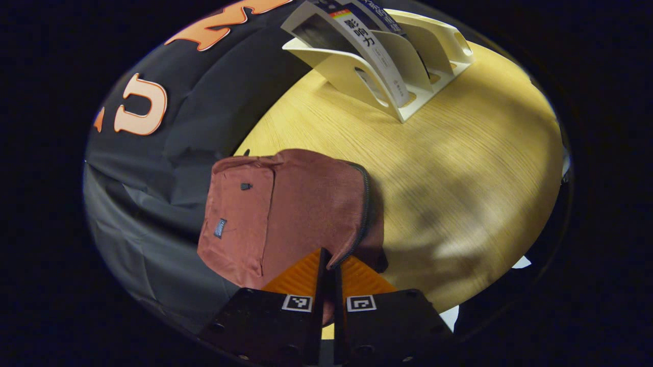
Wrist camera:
Operator: Do you think point (280, 106) or the schoolbag located at (285, 218) is closer to the camera?
A) the schoolbag located at (285, 218) B) point (280, 106)
Robot: A
Operator: What's the distance between the schoolbag located at (285, 218) and point (322, 96)?
A) 14.2 in B) 21.4 in C) 32.3 in
Robot: A
Operator: Pick the nearer of point (204, 256) and point (207, 227).
A) point (207, 227) B) point (204, 256)
Robot: B
Operator: In the actual world, point (276, 212) is how far from point (207, 227)?
A) 9.7 in B) 18.9 in
Robot: A
Operator: Please tell me the depth of point (319, 103) as seen from the camera.
A) 3.4 in B) 8.8 in C) 14.3 in D) 5.5 in
Robot: C
Operator: Along the viewing direction, how far away is point (276, 212)?
A) 9.1 in B) 4.8 in C) 17.2 in D) 2.5 in
Robot: A
Operator: Do you think point (322, 96) or point (457, 178) is closer to the camera?
A) point (322, 96) B) point (457, 178)
Robot: B
Operator: Point (280, 106) from point (457, 178), distance?
A) 11.8 in B) 22.4 in
Robot: B
